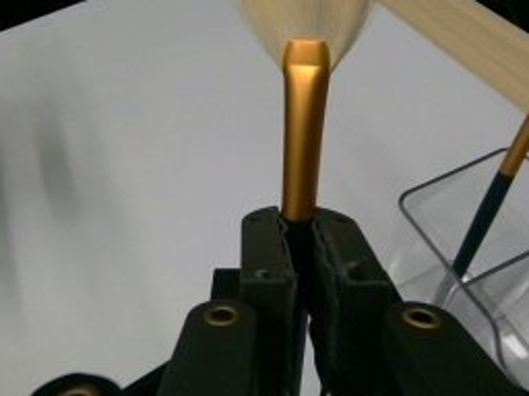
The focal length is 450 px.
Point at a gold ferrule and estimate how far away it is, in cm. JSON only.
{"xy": [306, 54], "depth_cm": 8.5}
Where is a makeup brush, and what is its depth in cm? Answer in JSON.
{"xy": [492, 203], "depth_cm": 19.6}
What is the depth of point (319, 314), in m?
0.09
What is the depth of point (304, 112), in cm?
8.8
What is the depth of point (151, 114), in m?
0.39
